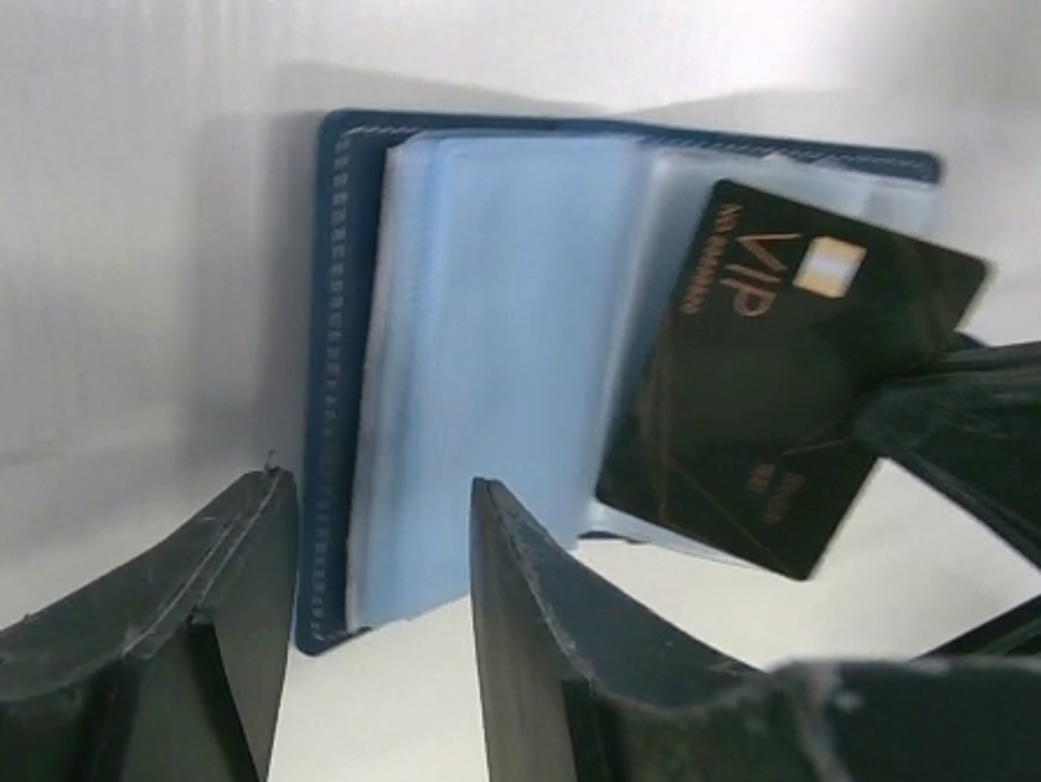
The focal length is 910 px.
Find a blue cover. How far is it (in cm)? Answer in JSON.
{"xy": [355, 138], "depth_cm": 15.9}
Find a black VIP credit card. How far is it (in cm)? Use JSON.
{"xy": [803, 305], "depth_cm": 19.0}
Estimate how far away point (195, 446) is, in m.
0.173
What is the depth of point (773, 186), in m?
0.194
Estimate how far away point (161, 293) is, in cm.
16.0
